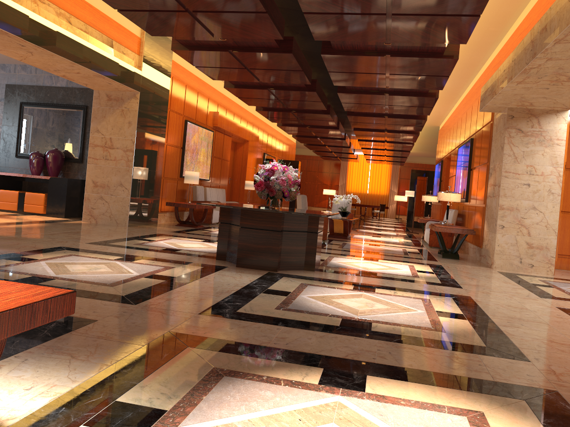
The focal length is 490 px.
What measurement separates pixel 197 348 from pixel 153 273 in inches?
94.3

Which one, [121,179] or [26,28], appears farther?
[121,179]

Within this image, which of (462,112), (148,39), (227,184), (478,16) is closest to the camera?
(478,16)

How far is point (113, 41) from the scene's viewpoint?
906 cm

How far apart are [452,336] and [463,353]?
1.38 feet

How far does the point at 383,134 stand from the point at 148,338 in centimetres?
1473

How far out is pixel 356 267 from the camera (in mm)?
6955

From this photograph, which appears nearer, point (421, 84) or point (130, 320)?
point (130, 320)

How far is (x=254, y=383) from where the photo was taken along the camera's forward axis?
2425 millimetres

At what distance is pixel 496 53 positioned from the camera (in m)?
9.62

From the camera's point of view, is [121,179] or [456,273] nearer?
[456,273]

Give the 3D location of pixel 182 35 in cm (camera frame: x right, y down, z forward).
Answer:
(-161, -248, 775)

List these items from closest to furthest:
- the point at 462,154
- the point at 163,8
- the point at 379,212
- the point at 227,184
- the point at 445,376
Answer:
the point at 445,376 → the point at 163,8 → the point at 462,154 → the point at 227,184 → the point at 379,212

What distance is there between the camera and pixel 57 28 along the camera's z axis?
7396 millimetres

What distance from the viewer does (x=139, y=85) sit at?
992 cm

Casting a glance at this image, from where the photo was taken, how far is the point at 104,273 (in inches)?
193

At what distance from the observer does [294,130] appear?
18023mm

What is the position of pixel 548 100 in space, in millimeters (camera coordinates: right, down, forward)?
(4039, -1428, 7575)

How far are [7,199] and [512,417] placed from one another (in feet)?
36.7

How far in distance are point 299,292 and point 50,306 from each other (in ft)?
11.1

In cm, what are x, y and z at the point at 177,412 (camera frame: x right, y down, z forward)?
(-45, 91, 205)

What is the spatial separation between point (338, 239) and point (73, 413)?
982 centimetres

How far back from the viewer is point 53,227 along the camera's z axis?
8687 mm
